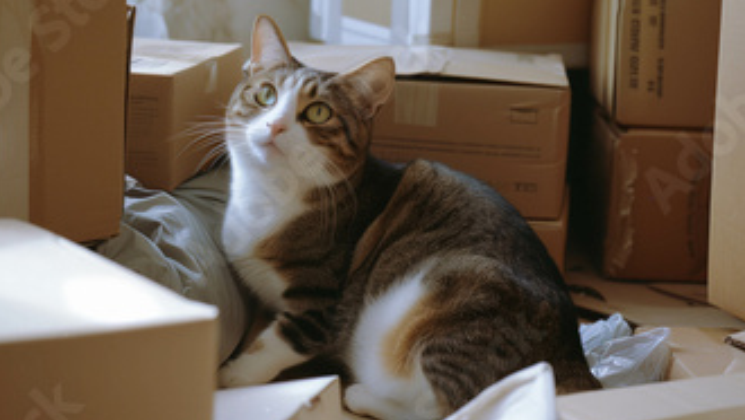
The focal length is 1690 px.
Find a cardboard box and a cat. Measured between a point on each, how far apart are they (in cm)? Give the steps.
Cardboard box: pixel (472, 116), depth ≈ 208.4 cm
Cat: pixel (378, 256), depth ≈ 188.3 cm
Offset across the image ≈ 20.1 cm
Depth offset = 208.4 - 188.3 = 20.1 cm
Total distance = sqrt(offset across the image^2 + depth offset^2) = sqrt(20.1^2 + 20.1^2) = 28.4 cm
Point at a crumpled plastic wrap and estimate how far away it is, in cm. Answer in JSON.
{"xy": [624, 353], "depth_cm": 186.8}
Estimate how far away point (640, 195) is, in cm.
217.5
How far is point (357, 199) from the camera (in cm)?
190.7
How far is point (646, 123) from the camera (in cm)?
216.7
